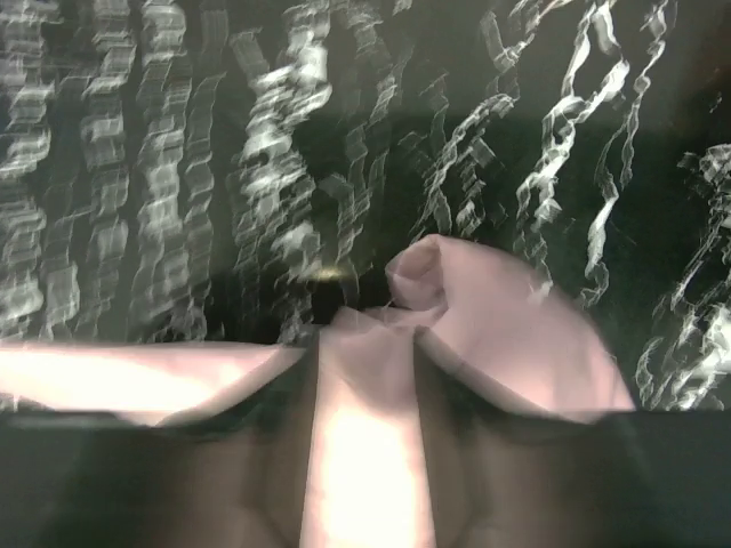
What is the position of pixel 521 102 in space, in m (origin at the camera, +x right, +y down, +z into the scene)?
(0.109, -0.127, 0.319)

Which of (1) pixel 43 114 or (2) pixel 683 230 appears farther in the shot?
(1) pixel 43 114

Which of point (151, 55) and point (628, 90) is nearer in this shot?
point (628, 90)

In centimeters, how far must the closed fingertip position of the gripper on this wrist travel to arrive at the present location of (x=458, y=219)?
21.1

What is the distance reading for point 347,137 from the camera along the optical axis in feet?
1.16

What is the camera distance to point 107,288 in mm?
425

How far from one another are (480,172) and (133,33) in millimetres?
331

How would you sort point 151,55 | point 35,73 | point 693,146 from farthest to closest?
point 35,73 > point 151,55 > point 693,146

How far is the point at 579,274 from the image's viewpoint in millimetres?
320

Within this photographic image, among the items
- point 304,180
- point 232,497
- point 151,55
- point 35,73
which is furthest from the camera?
point 35,73

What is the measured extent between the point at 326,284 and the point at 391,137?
12.8 centimetres

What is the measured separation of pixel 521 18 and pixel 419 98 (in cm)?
8.8

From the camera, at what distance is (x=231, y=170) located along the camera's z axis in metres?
0.38

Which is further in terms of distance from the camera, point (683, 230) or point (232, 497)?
point (683, 230)

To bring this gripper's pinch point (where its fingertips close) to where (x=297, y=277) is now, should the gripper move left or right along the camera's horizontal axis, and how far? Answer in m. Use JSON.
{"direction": "left", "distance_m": 0.059}

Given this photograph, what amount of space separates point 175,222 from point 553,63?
332 millimetres

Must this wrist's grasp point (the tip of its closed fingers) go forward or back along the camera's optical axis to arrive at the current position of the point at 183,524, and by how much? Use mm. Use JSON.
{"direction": "back", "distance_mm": 108}

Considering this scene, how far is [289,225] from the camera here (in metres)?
0.37

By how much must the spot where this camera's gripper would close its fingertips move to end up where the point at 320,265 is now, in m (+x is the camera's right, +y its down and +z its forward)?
(-0.039, -0.030, 0.220)

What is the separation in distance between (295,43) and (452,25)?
0.411 ft

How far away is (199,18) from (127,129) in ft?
0.39

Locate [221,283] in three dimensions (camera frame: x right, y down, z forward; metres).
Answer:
(-0.131, 0.004, 0.393)

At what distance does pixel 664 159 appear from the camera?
0.30m

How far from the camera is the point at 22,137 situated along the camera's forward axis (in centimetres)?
43.5

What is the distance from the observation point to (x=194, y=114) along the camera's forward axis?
15.19 inches

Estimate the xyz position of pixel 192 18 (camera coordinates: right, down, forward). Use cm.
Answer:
(-15.2, -22.3, 37.8)

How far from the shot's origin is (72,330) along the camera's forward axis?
440 mm
